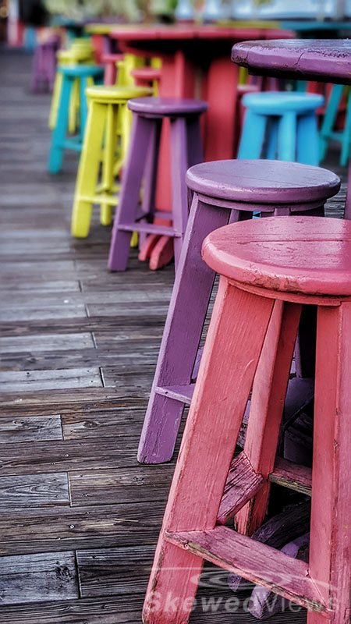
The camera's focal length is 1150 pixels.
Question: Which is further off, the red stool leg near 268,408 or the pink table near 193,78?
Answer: The pink table

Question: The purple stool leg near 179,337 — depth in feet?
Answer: Around 10 ft

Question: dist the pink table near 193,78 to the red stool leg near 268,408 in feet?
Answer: Around 8 ft

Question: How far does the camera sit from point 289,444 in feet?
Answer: Around 9 ft

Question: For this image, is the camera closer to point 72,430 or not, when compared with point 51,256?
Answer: Yes

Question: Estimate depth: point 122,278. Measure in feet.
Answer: Around 15 ft

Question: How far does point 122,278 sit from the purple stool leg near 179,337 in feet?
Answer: Around 6 ft

